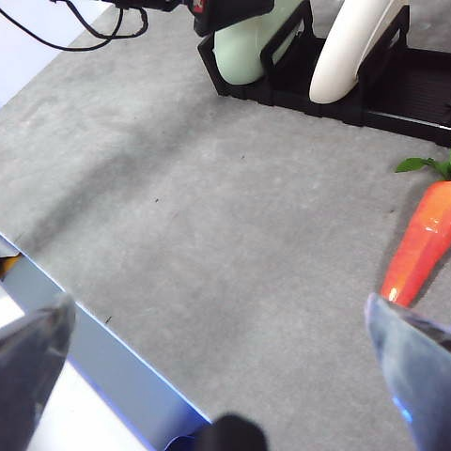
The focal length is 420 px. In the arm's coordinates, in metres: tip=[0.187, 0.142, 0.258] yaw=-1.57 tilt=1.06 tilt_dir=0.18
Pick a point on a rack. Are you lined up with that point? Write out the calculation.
Rack: pixel (386, 94)
Where the gripper would land if lowered vertically: below the picture
Error right in the picture ~ 0.125 m
Error up in the picture ~ 0.356 m
Picture right, in the arm's axes = (cos(yaw), sin(yaw)) = (cos(-1.57), sin(-1.57)) = (0.001, -1.000)
Picture up, in the arm's axes = (-sin(yaw), cos(yaw)) = (1.000, 0.001)
Move = error right * picture right + error up * picture up = 0.125 * (0.001, -1.000) + 0.356 * (1.000, 0.001) = (0.356, -0.125) m
Target = tip + move = (0.187, 0.142) + (0.356, -0.125) = (0.543, 0.017) m
Length of the move = sqrt(0.356**2 + (-0.125)**2) = 0.377 m
Lined up (within 0.02 m)? 0.377 >= 0.02, so no
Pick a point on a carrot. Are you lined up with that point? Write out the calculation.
Carrot: pixel (428, 230)
Where the gripper would land if lowered vertically: below the picture
Error right in the picture ~ 0.116 m
Error up in the picture ~ 0.156 m
Picture right, in the arm's axes = (cos(yaw), sin(yaw)) = (cos(-1.57), sin(-1.57)) = (0.001, -1.000)
Picture up, in the arm's axes = (-sin(yaw), cos(yaw)) = (1.000, 0.001)
Move = error right * picture right + error up * picture up = 0.116 * (0.001, -1.000) + 0.156 * (1.000, 0.001) = (0.156, -0.116) m
Target = tip + move = (0.187, 0.142) + (0.156, -0.116) = (0.343, 0.026) m
Length of the move = sqrt(0.156**2 + (-0.116)**2) = 0.194 m
Lined up (within 0.02 m)? 0.194 >= 0.02, so no
